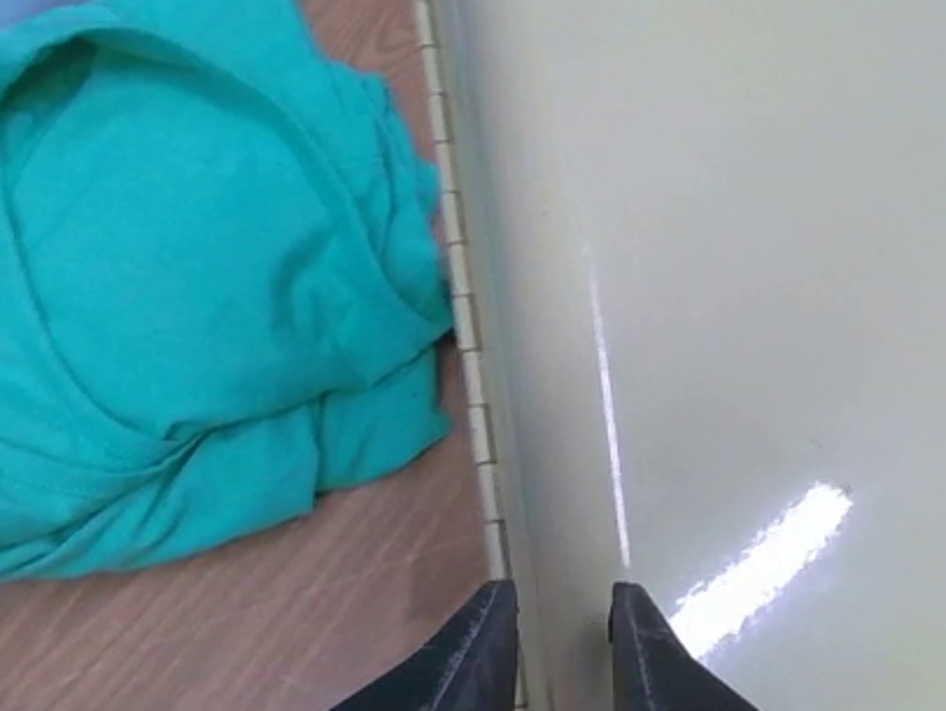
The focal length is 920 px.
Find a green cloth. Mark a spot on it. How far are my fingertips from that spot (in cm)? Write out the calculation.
Where the fingertips would meet: pixel (558, 602), depth ~ 14.9 cm
Green cloth: pixel (143, 276), depth ~ 31.8 cm
Forward = object depth - fingertip depth = 31.8 - 14.9 = 16.9 cm
Right of the fingertips ~ -15.3 cm
Down from the fingertips ~ -9.3 cm
Straight-line distance = sqrt(forward**2 + right**2 + down**2) = sqrt(16.9**2 + (-15.3)**2 + (-9.3)**2) = 24.6 cm
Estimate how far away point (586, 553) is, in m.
0.161
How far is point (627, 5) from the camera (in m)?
0.189
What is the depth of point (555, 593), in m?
0.162
